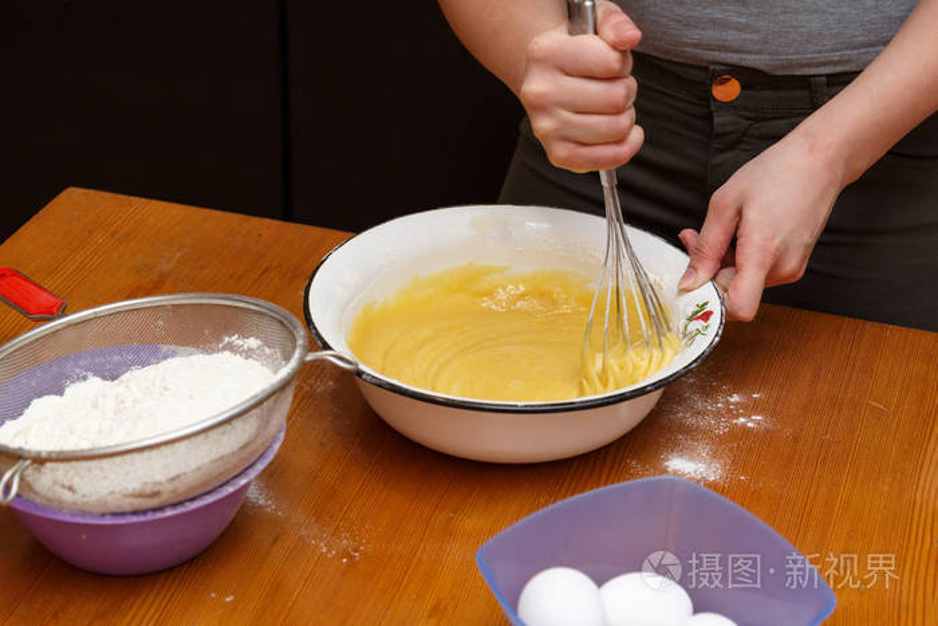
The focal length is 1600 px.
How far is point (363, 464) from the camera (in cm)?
109.9
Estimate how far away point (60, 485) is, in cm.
93.8
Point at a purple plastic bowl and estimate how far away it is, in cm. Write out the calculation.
Position in the image: (142, 528)
Edges: (43, 544), (276, 451)
Apparent span = sqrt((276 - 43)^2 + (544 - 451)^2) = 251 px
Physical span ≈ 15.3 cm
Distance from the camera = focal length * physical span / apparent span = 1600 * 15.3 / 251 = 97.5 cm
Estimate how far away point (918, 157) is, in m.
1.335
